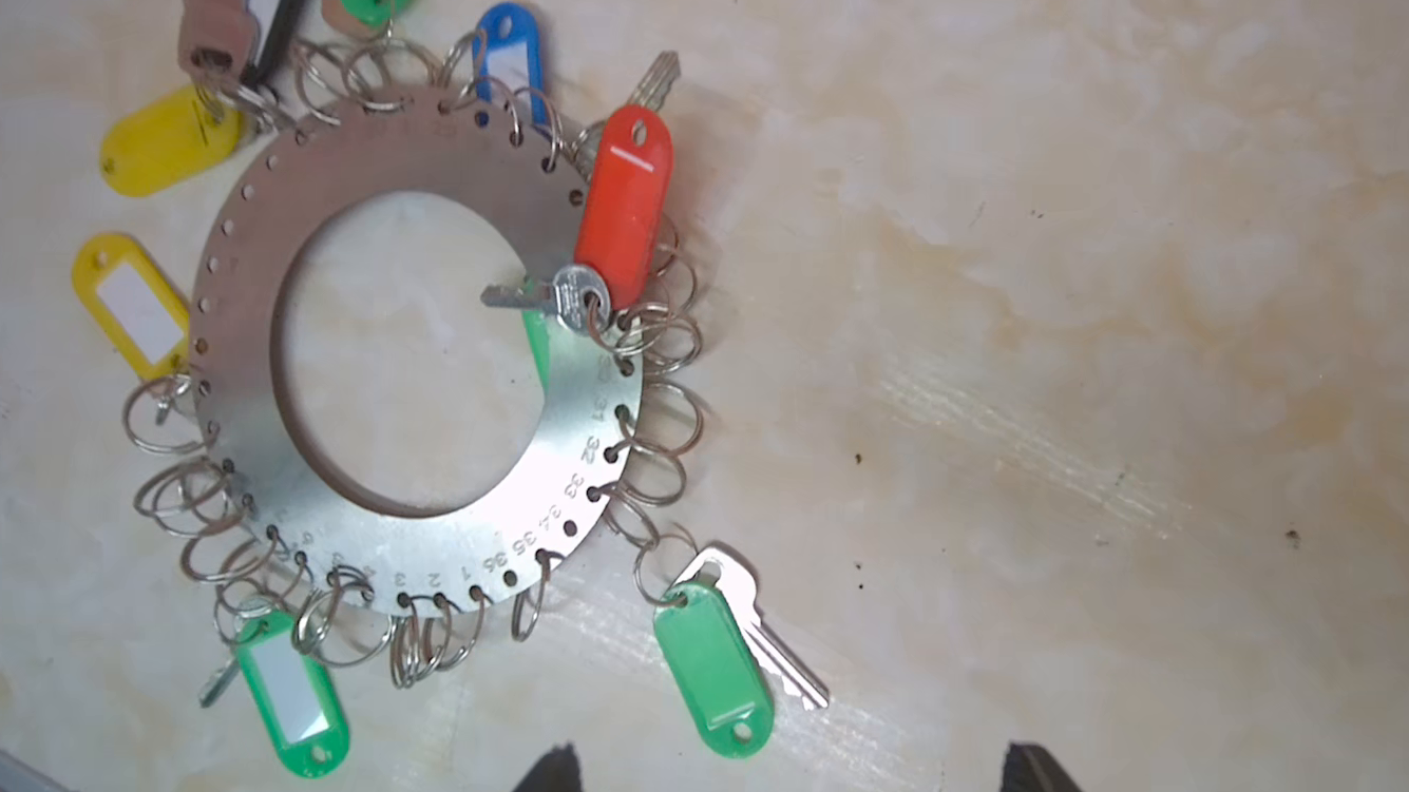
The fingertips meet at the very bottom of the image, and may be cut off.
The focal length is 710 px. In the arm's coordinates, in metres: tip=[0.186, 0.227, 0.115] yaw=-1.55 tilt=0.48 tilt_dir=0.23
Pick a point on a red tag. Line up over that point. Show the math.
Red tag: at (626, 203)
Where the gripper would land: (823, 576)
Error right in the image ≈ -0.048 m
Error up in the image ≈ 0.093 m
Image right, in the arm's axes = (cos(yaw), sin(yaw)) = (cos(-1.55), sin(-1.55)) = (0.021, -1.000)
Image up, in the arm's axes = (-sin(yaw), cos(yaw)) = (1.000, 0.021)
Move = error right · image right + error up · image up = -0.048 · (0.021, -1.000) + 0.093 · (1.000, 0.021) = (0.092, 0.050) m
New position = tip + move = (0.186, 0.227) + (0.092, 0.050) = (0.278, 0.277) m
Length of the move = √(0.092² + 0.050²) = 0.105 m
Already lined up (within 0.02 m)? 0.105 ≥ 0.02, so no
